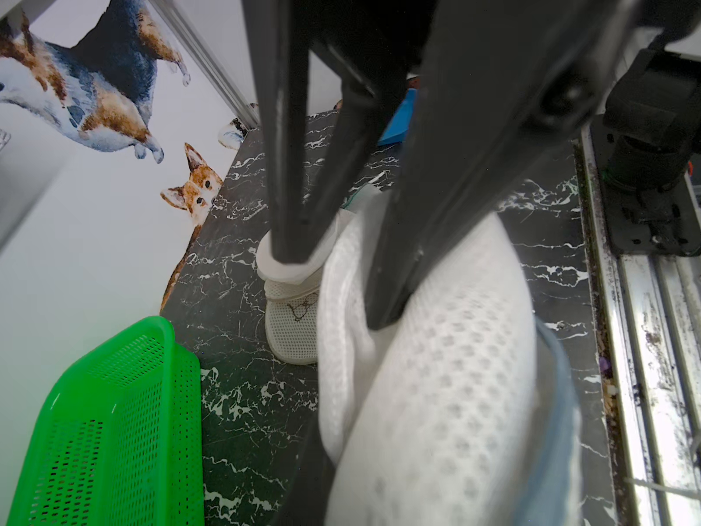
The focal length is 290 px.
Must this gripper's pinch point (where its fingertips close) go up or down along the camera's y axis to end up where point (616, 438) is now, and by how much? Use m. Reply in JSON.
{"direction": "down", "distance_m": 0.102}

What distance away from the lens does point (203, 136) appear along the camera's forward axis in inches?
28.00

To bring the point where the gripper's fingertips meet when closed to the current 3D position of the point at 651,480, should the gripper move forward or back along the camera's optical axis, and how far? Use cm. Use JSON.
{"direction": "forward", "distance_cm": 16.5}

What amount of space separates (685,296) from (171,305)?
0.759m

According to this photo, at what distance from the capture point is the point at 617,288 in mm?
333

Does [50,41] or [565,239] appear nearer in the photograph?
[565,239]

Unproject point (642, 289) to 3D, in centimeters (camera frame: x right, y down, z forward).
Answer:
(30.7, 2.5, 32.1)

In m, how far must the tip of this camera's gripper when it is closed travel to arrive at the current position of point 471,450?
0.049

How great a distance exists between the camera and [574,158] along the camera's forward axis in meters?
0.415

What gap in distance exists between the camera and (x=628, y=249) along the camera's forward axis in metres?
0.335

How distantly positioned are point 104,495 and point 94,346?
0.734ft

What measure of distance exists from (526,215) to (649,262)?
0.419ft

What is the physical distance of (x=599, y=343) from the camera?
1.034ft

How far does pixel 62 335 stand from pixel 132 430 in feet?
0.616

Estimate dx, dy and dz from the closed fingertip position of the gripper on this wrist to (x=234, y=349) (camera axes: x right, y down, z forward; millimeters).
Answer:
(-189, 85, 386)

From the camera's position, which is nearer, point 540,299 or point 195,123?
point 540,299

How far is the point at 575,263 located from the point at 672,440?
0.169 metres

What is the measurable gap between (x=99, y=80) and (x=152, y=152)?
0.136 meters

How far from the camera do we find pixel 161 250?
625 mm

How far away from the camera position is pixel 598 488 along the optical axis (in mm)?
269

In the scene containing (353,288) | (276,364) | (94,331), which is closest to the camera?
(353,288)

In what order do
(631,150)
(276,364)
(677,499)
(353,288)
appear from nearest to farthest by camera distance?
(353,288), (677,499), (631,150), (276,364)

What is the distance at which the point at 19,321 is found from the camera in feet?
1.406

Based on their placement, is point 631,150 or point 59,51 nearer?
point 631,150

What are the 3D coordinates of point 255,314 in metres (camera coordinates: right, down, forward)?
(-0.164, 0.082, 0.500)

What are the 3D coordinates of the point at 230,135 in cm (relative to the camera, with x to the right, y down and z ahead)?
(-32.8, -32.7, 78.6)

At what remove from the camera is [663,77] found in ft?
0.897
